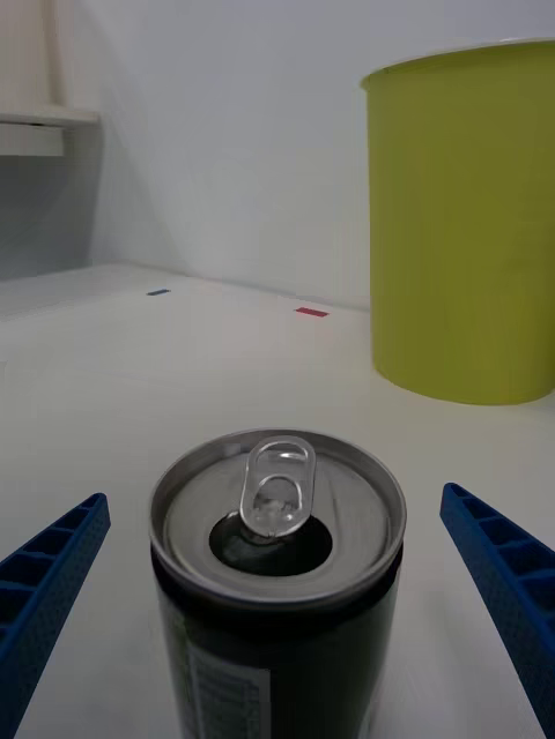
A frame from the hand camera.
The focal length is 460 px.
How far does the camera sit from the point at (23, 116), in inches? 28.5 in
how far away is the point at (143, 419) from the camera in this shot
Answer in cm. 33.4 cm
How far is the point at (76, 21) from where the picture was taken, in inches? 28.9 in
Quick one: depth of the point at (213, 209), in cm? 68.6 cm
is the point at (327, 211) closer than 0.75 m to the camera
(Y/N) Y
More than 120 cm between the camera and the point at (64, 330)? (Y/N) N
